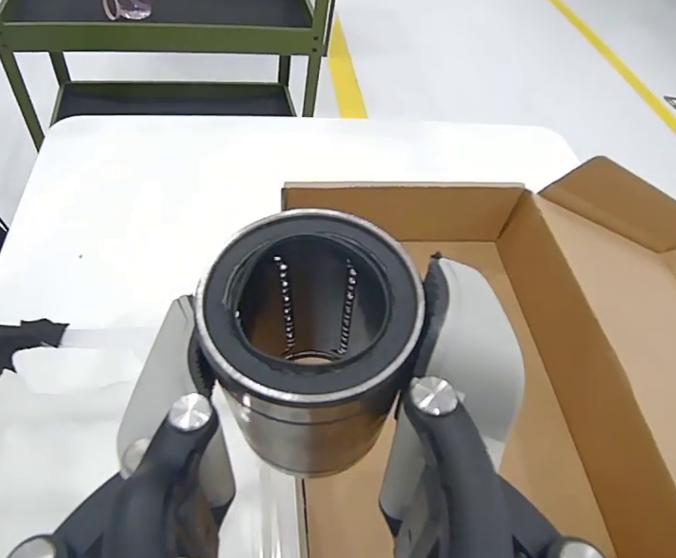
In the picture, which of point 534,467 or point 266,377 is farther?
point 534,467

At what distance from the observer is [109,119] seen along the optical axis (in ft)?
1.598

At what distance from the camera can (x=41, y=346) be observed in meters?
0.230

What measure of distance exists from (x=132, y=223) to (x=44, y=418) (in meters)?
0.183

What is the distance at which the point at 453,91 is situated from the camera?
1721 mm

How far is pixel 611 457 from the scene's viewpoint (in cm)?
28.8

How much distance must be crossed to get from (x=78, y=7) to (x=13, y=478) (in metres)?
1.014

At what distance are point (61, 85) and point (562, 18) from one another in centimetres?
228.6

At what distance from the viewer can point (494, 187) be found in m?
0.380

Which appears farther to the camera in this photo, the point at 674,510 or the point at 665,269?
the point at 665,269

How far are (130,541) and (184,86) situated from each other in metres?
1.411

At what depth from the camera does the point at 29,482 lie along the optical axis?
27.0 cm

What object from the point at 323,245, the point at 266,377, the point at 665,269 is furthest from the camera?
the point at 665,269

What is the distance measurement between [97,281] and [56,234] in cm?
6.7

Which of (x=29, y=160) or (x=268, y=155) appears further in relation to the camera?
(x=29, y=160)

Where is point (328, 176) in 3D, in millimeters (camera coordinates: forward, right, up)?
(469, -12, 104)

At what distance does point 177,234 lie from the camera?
0.404 meters

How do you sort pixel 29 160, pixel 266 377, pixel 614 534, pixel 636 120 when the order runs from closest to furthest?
pixel 266 377 < pixel 614 534 < pixel 29 160 < pixel 636 120

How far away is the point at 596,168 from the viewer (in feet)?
1.220

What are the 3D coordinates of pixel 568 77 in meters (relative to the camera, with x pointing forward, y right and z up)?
(1.904, 0.956, 0.840)

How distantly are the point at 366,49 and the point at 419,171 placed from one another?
1.565 meters

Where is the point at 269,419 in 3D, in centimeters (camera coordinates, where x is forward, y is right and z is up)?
(10.1, -1.6, -3.1)

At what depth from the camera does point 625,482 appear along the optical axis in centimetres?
27.6
